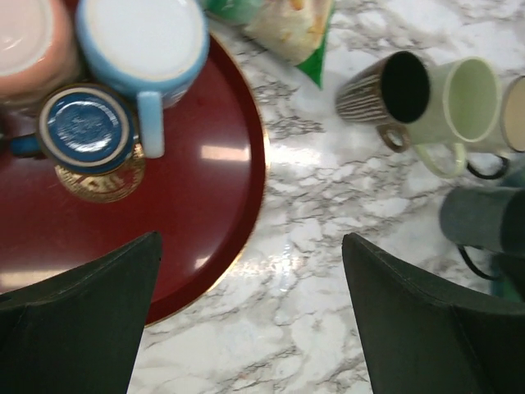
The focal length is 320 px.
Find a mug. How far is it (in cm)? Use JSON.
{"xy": [376, 98], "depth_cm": 29.4}
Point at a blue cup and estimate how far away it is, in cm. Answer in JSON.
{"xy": [86, 130], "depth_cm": 20.6}
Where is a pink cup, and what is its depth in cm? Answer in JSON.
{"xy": [38, 52], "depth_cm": 18.5}
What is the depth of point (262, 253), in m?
0.36
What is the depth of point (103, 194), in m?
0.29
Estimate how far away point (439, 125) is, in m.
0.34
